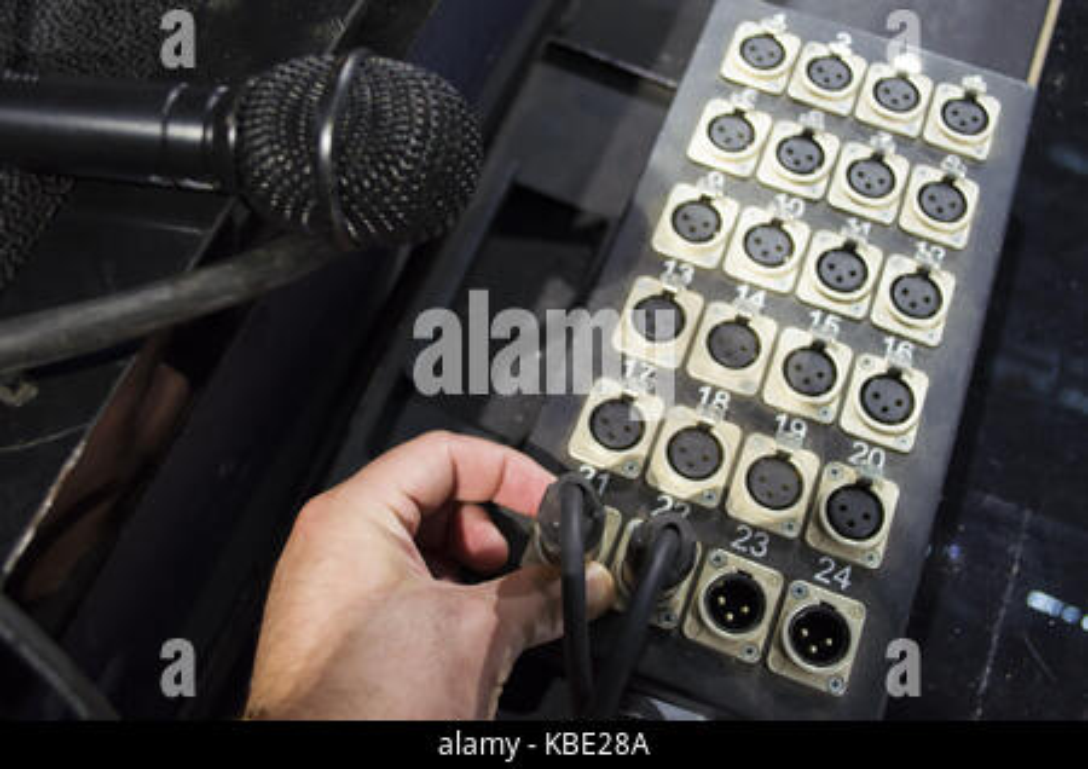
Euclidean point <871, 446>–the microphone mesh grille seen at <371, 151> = 19.3 centimeters
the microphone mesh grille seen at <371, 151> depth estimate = 38.3 centimeters
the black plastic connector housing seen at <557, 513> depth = 41.1 centimeters
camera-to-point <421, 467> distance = 44.4 centimeters
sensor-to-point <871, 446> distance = 45.4 centimeters
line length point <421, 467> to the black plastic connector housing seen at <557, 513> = 5.6 centimeters
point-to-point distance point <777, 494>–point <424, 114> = 16.8 centimeters
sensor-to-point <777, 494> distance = 44.5 centimeters
